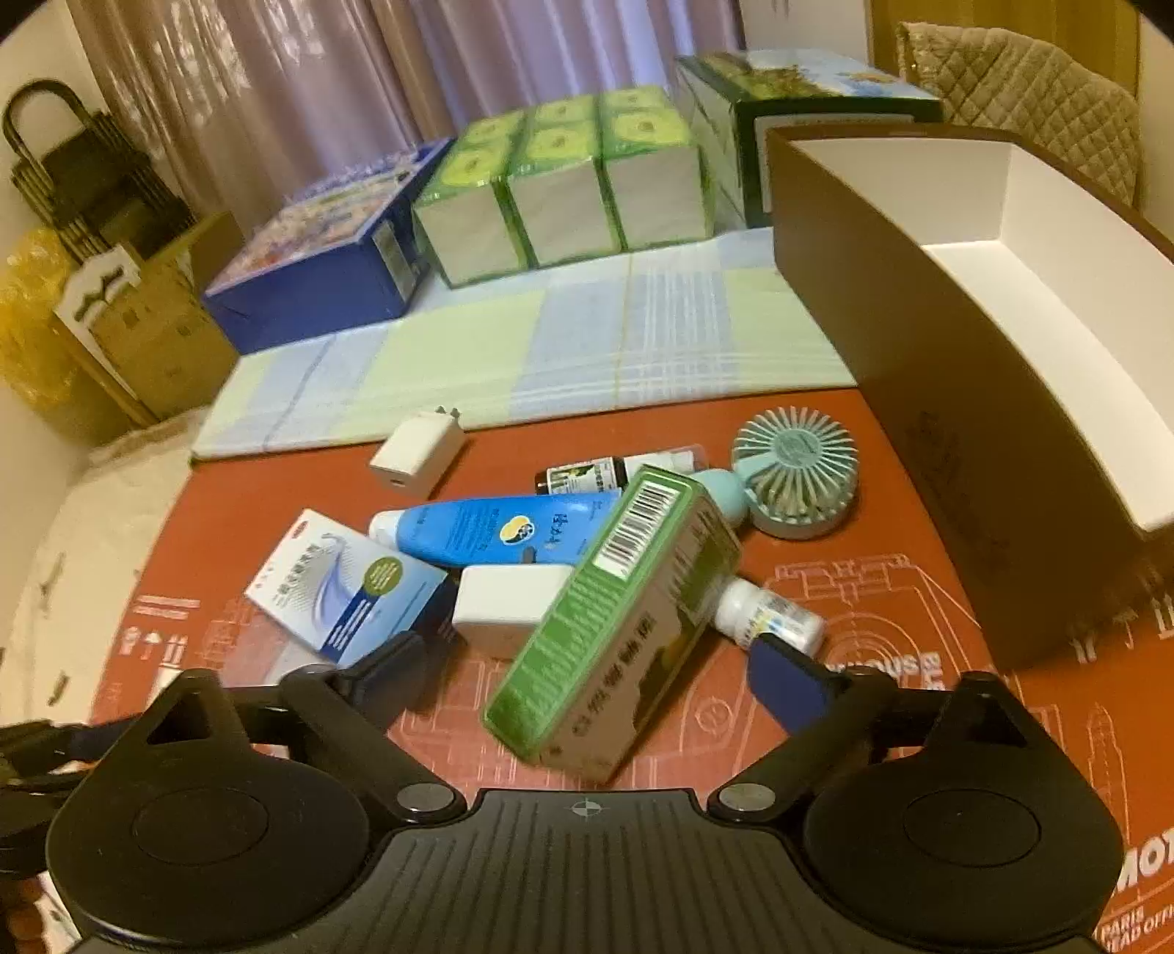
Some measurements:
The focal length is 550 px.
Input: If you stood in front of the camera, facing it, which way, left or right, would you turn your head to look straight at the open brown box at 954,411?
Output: left
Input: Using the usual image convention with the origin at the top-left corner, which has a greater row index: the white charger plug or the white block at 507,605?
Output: the white block
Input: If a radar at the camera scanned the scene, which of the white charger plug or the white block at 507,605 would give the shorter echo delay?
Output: the white block
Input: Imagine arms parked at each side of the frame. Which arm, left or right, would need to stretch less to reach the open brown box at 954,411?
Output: right
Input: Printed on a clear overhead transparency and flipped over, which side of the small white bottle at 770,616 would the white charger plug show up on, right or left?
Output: right
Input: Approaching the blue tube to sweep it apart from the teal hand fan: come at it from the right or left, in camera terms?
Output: right
